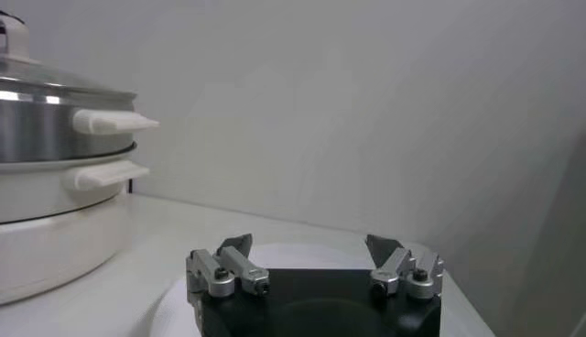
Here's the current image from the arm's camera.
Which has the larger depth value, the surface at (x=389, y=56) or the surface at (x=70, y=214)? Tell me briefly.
The surface at (x=389, y=56) is more distant.
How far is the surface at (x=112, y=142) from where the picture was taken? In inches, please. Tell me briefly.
The surface at (x=112, y=142) sits about 14.0 inches away.
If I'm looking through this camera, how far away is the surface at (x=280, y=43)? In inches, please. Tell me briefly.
The surface at (x=280, y=43) sits about 23.0 inches away.
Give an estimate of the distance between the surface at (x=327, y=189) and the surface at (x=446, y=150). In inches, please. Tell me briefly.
9.4 inches or so.
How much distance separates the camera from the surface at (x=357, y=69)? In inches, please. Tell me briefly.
About 22.2 inches from the camera.
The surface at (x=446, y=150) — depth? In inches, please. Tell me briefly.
About 22.5 inches.
